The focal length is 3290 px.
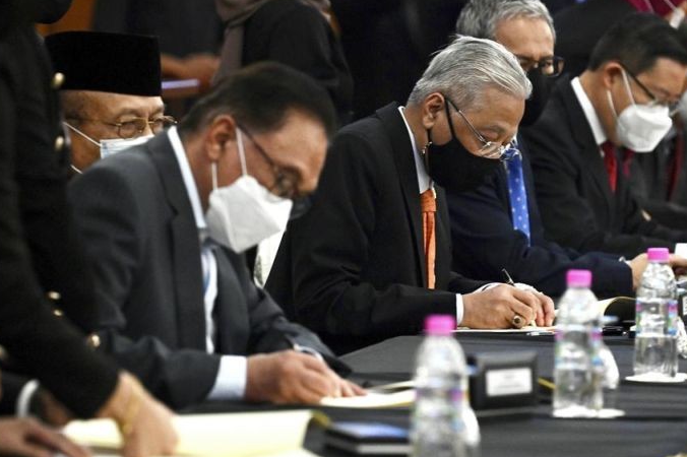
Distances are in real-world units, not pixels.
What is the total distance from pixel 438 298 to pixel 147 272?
2041 mm

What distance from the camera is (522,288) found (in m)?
8.56

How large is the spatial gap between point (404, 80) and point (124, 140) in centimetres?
627

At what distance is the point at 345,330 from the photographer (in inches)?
327

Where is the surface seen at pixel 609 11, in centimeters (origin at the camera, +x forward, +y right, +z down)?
(1402, 113, -93)

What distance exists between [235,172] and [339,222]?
6.52ft

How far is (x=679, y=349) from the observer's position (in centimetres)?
747

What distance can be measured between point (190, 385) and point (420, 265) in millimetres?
2929

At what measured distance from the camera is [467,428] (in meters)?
4.93

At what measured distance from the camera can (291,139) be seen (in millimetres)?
6297

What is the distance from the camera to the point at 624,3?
47.2 feet

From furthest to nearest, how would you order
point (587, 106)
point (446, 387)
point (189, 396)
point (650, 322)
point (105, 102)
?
point (587, 106), point (105, 102), point (650, 322), point (189, 396), point (446, 387)

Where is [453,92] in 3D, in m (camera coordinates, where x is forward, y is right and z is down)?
(8.67, 0.29, -0.36)

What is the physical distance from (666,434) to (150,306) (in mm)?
1281

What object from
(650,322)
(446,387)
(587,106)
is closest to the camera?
(446,387)

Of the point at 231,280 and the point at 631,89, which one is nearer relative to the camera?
the point at 231,280

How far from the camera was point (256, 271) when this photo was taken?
30.5ft

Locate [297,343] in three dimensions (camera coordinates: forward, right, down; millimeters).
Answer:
(6935, -97, 243)

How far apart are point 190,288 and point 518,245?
367 centimetres

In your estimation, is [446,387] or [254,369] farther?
[254,369]

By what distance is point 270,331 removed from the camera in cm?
705

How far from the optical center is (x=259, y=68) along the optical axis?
6.48 m

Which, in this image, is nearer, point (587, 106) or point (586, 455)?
point (586, 455)
